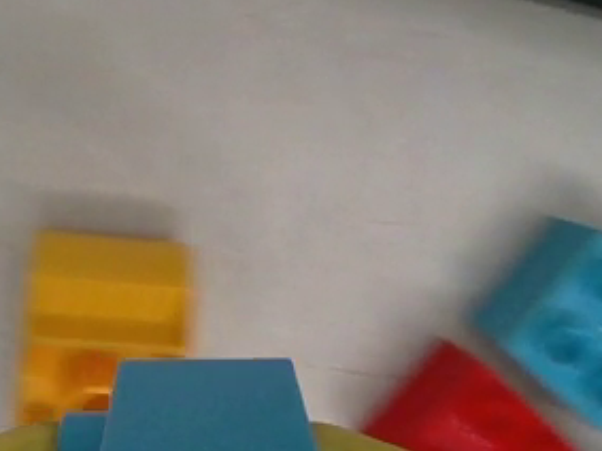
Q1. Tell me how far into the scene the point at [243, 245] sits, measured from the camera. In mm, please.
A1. 180 millimeters

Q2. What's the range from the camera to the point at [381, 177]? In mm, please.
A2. 186 millimeters

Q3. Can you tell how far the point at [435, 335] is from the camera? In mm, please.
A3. 197 millimeters

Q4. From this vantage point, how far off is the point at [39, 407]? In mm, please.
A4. 152 millimeters

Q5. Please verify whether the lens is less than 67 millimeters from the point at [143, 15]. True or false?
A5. False

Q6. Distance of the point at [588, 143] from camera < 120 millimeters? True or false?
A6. False

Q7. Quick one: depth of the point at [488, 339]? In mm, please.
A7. 199 millimeters

